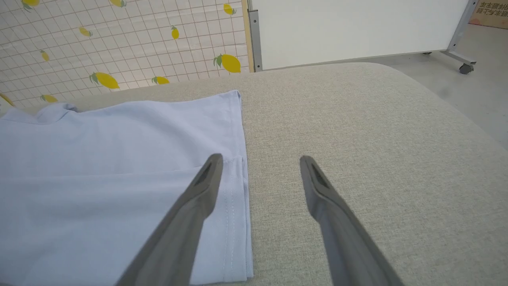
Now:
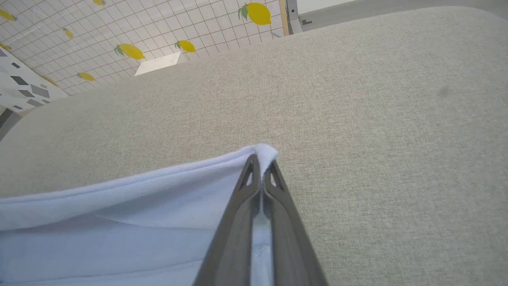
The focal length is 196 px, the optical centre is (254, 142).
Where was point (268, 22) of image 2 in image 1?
[238, 71]
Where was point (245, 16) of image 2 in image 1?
[219, 64]
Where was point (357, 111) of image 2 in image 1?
[303, 111]
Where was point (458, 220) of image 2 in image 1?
[369, 167]
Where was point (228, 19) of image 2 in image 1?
[205, 64]
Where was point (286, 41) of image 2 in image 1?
[254, 74]
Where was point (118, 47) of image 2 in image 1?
[94, 74]
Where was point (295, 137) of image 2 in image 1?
[260, 125]
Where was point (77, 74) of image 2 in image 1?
[40, 96]
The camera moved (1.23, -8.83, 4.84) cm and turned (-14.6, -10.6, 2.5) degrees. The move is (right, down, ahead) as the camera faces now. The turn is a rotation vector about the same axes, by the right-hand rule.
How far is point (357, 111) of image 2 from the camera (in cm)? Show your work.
Same point in image 1: (303, 111)
Lens distortion: small
Corrected for the turn = (303, 111) rotated by (14.6, 10.6, -2.5) degrees = (347, 49)
Shift in y = 49 - 111 = -62 px
Pixels from centre = 49 - 142 = -93 px
Depth = (focal length * move down - pixels from centre * move ahead) / shift = (196 * (-8.83) - (-93) * 4.84) / (-62) = (-1730.68 - (-450.12)) / (-62) = -1280.56 / (-62) = 20.7 cm
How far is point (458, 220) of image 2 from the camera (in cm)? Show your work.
Same point in image 1: (369, 167)
Lens distortion: too large to triangulate
Depth by eye ~ 13.8 cm
